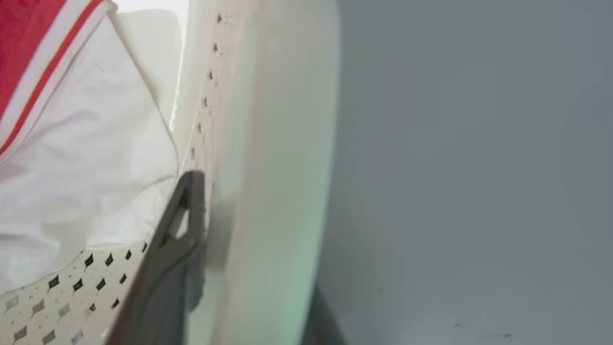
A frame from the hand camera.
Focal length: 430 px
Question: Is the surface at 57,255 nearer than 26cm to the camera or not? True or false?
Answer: true

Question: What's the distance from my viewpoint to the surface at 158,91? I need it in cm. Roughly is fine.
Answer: 22cm

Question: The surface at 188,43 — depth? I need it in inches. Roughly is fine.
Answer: 8in

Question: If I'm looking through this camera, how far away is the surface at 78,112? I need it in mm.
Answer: 196mm

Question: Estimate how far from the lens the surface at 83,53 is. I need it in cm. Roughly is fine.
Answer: 19cm

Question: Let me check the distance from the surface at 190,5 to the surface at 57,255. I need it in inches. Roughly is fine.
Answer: 6in

